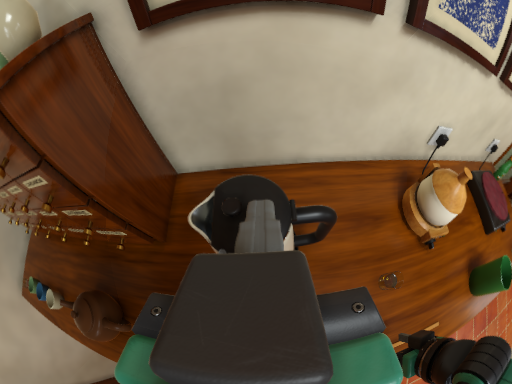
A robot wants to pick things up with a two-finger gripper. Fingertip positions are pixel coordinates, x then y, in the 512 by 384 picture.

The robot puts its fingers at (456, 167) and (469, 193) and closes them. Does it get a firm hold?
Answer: Yes

